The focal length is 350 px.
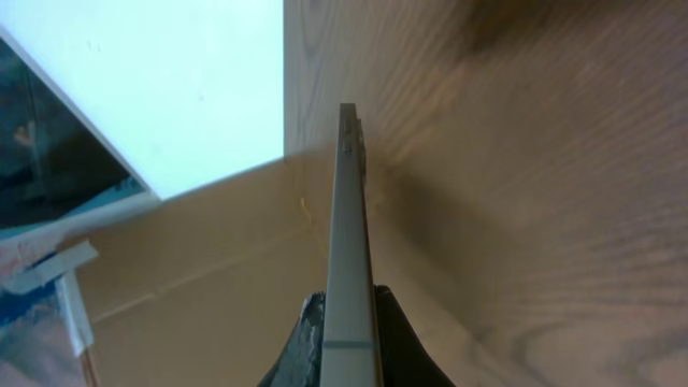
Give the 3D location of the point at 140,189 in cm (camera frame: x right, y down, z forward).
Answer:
(-51.5, -0.5, 89.2)

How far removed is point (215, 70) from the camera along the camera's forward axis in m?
0.619

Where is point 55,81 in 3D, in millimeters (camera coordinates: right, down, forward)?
(-423, -164, 512)

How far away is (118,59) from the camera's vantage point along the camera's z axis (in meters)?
0.523

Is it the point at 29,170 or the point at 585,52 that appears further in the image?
the point at 29,170

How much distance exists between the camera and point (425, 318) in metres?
0.494

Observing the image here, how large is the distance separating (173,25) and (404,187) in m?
0.413

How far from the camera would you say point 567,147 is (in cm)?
20.0

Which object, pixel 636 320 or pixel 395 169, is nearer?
pixel 636 320

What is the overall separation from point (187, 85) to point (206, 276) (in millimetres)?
458

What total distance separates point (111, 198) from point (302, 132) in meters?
0.554

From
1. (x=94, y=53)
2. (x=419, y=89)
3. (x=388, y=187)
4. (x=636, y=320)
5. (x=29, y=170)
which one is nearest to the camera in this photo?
(x=636, y=320)

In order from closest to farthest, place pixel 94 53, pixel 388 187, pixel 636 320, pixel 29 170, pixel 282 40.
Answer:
pixel 636 320, pixel 388 187, pixel 94 53, pixel 282 40, pixel 29 170

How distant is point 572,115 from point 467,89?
0.080 m

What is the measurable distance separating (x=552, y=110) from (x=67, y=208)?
104.8cm

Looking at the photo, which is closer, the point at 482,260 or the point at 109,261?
the point at 482,260

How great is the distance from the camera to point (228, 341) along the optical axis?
80.3cm

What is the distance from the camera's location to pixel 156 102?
629 mm

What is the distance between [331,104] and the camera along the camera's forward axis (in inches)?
20.04

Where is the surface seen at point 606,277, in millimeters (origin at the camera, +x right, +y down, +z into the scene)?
(162, 52, 209)

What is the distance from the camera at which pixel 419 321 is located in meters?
0.519

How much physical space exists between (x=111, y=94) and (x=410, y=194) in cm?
52.0

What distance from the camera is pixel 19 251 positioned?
0.818m
